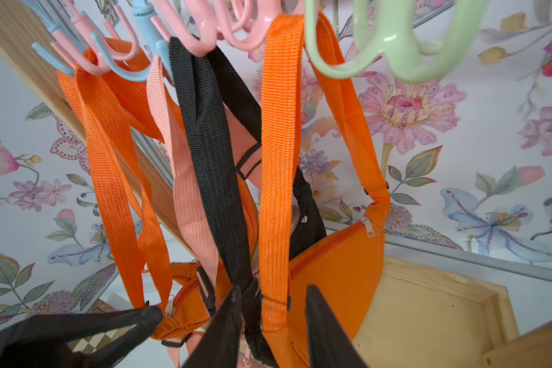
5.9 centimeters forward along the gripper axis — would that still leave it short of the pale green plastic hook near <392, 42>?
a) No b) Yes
a
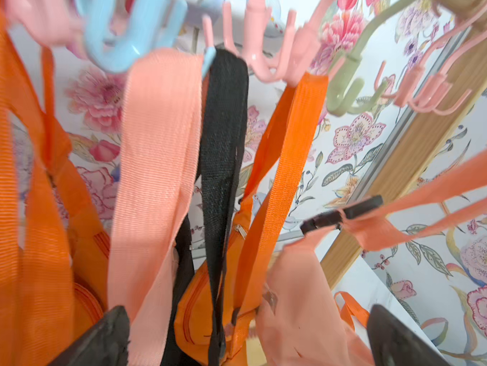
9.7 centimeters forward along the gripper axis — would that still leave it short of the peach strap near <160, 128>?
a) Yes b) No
b
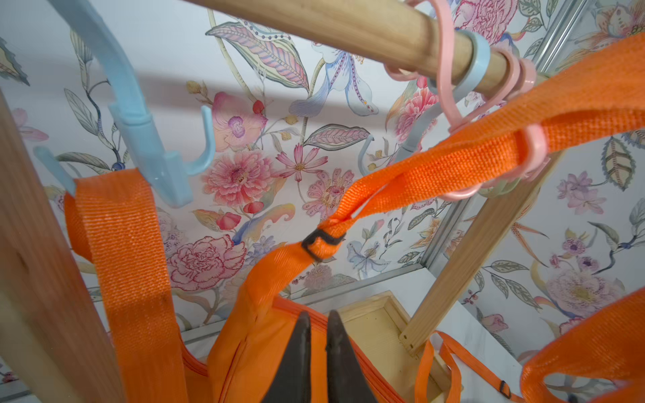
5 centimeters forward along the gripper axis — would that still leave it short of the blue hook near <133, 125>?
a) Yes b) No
b
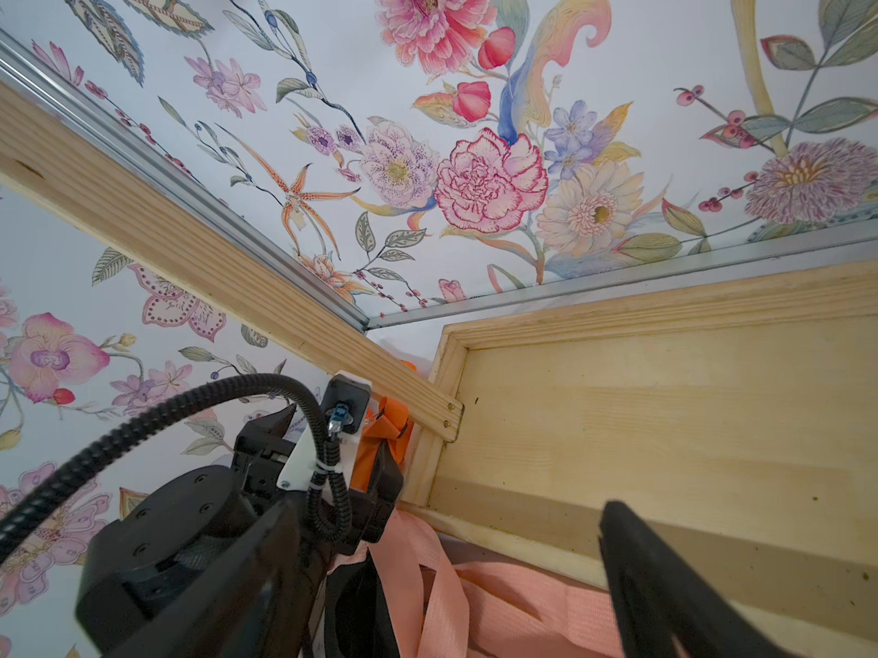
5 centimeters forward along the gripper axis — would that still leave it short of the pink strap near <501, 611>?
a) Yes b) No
a
